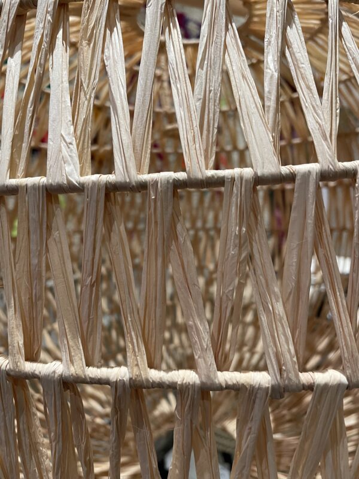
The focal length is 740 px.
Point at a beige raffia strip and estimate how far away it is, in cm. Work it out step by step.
Position in the image: (270, 308)
Opposite edges: (253, 191), (288, 390)
Apparent span = √((288 - 253)² + (390 - 191)²) = 202 px
Physical span ≈ 8.0 cm
Depth = focal length × physical span / apparent span = 740 × 8.0 / 202 = 29.3 cm
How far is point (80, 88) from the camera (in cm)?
30.9
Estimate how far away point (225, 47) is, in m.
0.30
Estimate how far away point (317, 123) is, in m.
0.29
